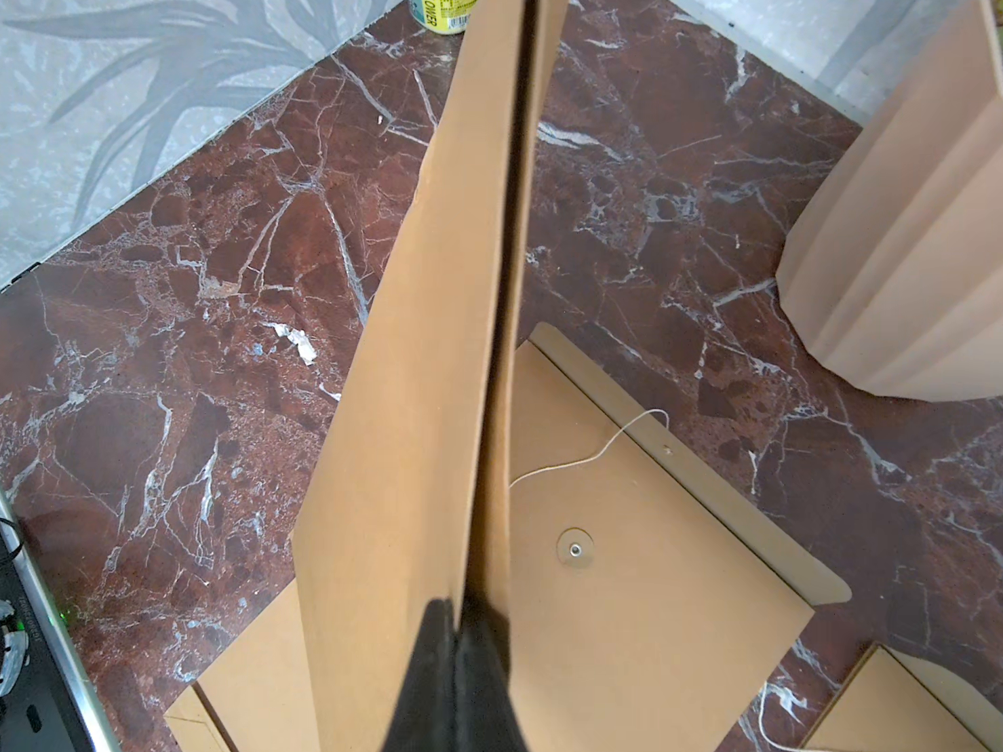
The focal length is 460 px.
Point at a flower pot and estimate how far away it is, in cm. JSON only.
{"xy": [945, 274], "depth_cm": 21.5}
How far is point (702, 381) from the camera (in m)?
0.333
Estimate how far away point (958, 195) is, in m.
0.196
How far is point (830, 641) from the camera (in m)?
0.280
